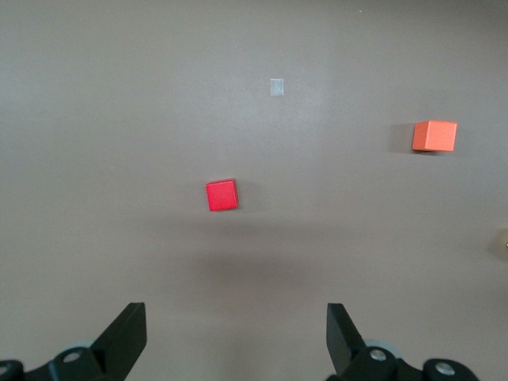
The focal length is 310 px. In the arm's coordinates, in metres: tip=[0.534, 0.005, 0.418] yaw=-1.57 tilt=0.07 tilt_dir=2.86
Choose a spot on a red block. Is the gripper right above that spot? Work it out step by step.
Red block: pixel (221, 194)
Going straight down, the gripper lands at: (255, 191)
Error right in the image ≈ -0.060 m
Error up in the image ≈ 0.002 m
Image right, in the arm's axes = (cos(yaw), sin(yaw)) = (cos(-1.57), sin(-1.57)) = (0.001, -1.000)
Image up, in the arm's axes = (-sin(yaw), cos(yaw)) = (1.000, 0.001)
Move = error right × image right + error up × image up = -0.060 × (0.001, -1.000) + 0.002 × (1.000, 0.001) = (0.002, 0.060) m
Target = tip + move = (0.534, 0.005) + (0.002, 0.060) = (0.536, 0.065) m
Distance to move = √(0.002² + 0.060²) = 0.060 m
Lined up (within 0.02 m)? 0.060 ≥ 0.02, so no
